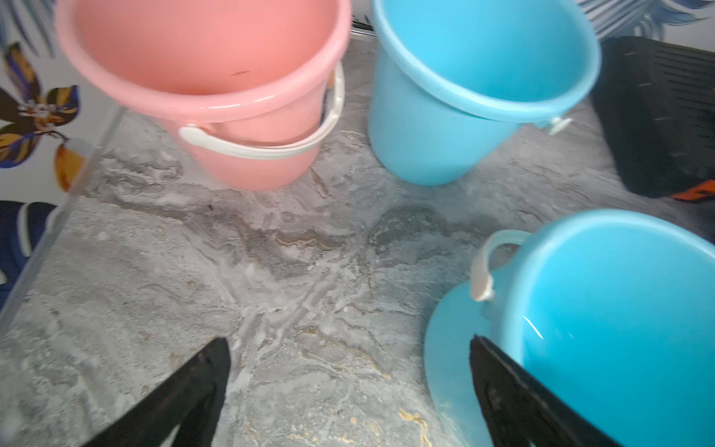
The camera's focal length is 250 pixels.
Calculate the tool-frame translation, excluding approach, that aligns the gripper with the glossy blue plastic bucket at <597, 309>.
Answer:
Shift 20 centimeters to the right and 7 centimeters down.
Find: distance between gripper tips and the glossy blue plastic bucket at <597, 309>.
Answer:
Around 22 centimeters, I'd say.
